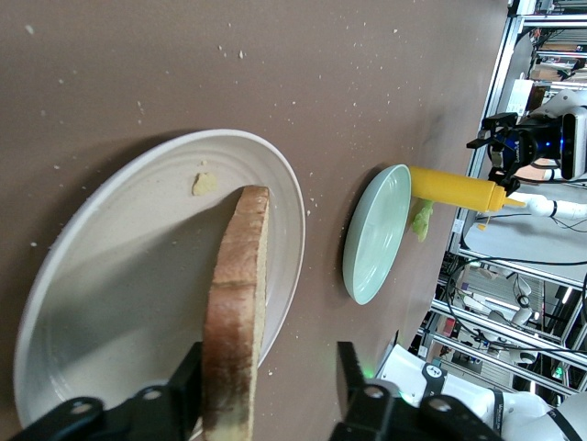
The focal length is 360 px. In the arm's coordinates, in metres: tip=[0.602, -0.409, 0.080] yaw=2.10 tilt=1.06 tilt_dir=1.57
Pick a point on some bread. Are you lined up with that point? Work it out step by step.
Bread: at (235, 311)
Where the gripper would land, going straight down: (161, 296)
Error right in the image ~ -0.016 m (measured parallel to the ground, though from here the point appears right of the landing spot)
Error up in the image ~ 0.043 m (measured parallel to the ground, though from here the point appears below the landing spot)
Image right, in the arm's axes = (cos(yaw), sin(yaw)) = (cos(2.10), sin(2.10)) = (-0.505, 0.863)
Image up, in the arm's axes = (-sin(yaw), cos(yaw)) = (-0.863, -0.505)
Move = error right * image right + error up * image up = -0.016 * (-0.505, 0.863) + 0.043 * (-0.863, -0.505) = (-0.029, -0.036) m
New position = tip + move = (0.602, -0.409) + (-0.029, -0.036) = (0.573, -0.445) m
Distance to move = sqrt((-0.029)**2 + (-0.036)**2) = 0.046 m
Lined up (within 0.02 m)? 0.046 >= 0.02, so no
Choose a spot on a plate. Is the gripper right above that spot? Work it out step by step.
Plate: at (380, 216)
Where the gripper would land, going straight down: (161, 296)
Error right in the image ~ 0.349 m
Error up in the image ~ -0.118 m (measured parallel to the ground, though from here the point appears above the landing spot)
Image right, in the arm's axes = (cos(yaw), sin(yaw)) = (cos(2.10), sin(2.10)) = (-0.505, 0.863)
Image up, in the arm's axes = (-sin(yaw), cos(yaw)) = (-0.863, -0.505)
Move = error right * image right + error up * image up = 0.349 * (-0.505, 0.863) + (-0.118) * (-0.863, -0.505) = (-0.074, 0.361) m
New position = tip + move = (0.602, -0.409) + (-0.074, 0.361) = (0.528, -0.048) m
Distance to move = sqrt((-0.074)**2 + 0.361**2) = 0.369 m
Lined up (within 0.02 m)? 0.369 >= 0.02, so no
